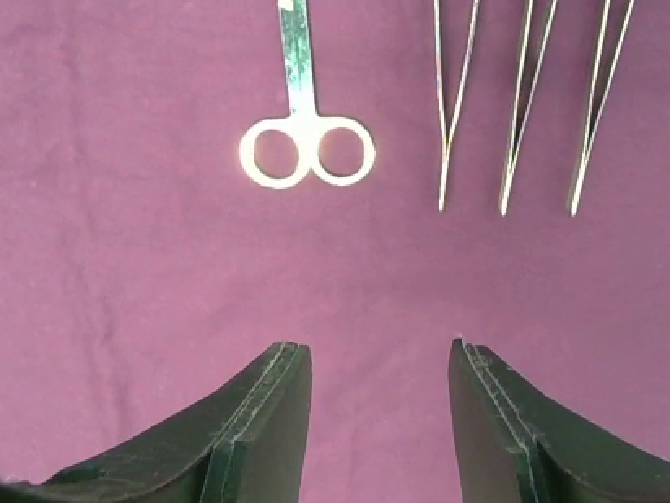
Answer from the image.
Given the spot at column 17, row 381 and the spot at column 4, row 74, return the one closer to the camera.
spot at column 4, row 74

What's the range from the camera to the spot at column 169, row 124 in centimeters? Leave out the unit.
26.1

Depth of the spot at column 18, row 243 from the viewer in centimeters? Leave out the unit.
29.1

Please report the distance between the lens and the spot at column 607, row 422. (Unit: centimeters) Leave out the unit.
30.7

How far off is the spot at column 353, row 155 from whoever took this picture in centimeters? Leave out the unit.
25.9

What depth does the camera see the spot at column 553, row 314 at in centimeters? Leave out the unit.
28.2

